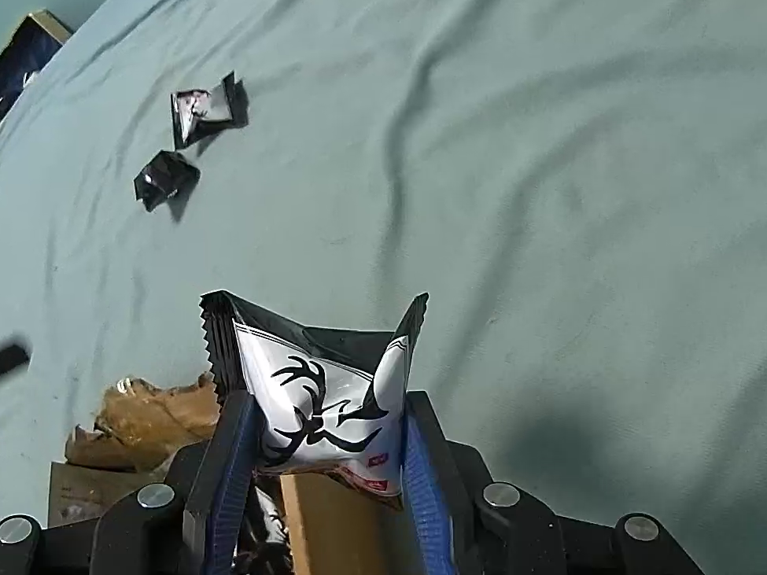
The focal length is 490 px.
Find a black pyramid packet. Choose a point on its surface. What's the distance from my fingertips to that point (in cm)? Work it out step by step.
Where the fingertips would meet: at (331, 413), depth ≈ 12.9 cm
Black pyramid packet: at (329, 392), depth ≈ 10.6 cm
Forward = object depth − fingertip depth = 10.6 − 12.9 = -2.3 cm
Right of the fingertips ≈ -0.1 cm
Down from the fingertips ≈ -1.1 cm
Straight-line distance = √(forward² + right² + down²) = √((-2.3)² + (-0.1)² + (-1.1)²) = 2.6 cm
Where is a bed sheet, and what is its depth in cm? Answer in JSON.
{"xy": [670, 215], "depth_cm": 18.5}
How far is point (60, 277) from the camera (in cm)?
45.8
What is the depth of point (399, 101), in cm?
29.1
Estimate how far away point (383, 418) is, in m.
0.10
